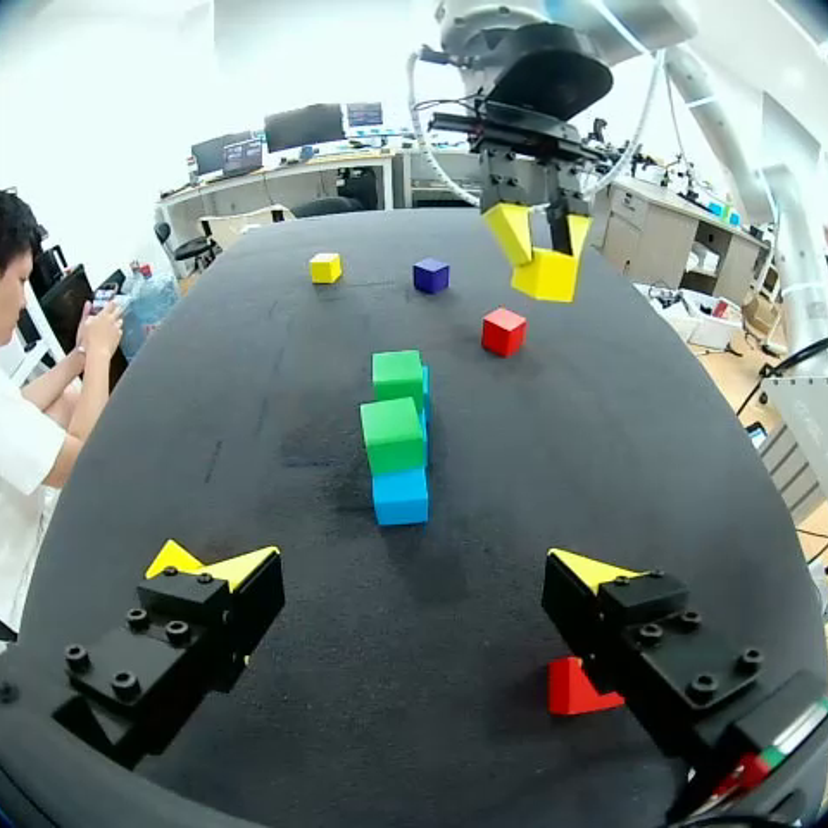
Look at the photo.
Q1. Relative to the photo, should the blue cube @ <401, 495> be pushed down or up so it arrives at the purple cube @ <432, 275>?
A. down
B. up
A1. B. up

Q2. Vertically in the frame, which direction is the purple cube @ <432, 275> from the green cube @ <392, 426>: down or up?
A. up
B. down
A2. A. up

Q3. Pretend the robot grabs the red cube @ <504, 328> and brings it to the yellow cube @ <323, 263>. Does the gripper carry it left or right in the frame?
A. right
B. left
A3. B. left

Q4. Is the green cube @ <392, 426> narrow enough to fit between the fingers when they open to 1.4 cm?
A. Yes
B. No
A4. B. No

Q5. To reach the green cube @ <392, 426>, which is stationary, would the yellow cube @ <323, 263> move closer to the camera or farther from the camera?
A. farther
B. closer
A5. B. closer

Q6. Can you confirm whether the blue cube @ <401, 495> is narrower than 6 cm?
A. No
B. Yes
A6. B. Yes

